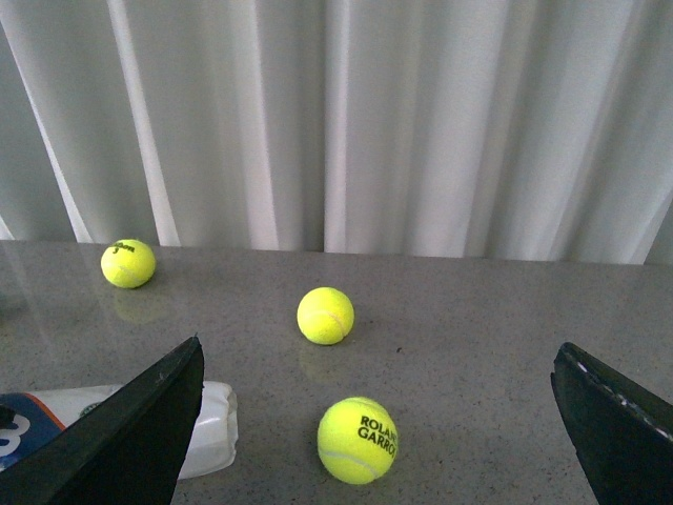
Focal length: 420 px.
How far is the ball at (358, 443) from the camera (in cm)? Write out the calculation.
True span ≈ 6.7 cm
Opposite edges: (333, 405), (380, 476)
Span in the image = √((380 - 333)² + (476 - 405)²) = 85 px
Distance from the camera = focal length × true span / span in the image = 420 × 6.7 / 85 = 33.1 cm
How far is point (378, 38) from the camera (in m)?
0.546
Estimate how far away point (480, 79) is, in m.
0.555
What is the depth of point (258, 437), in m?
0.398
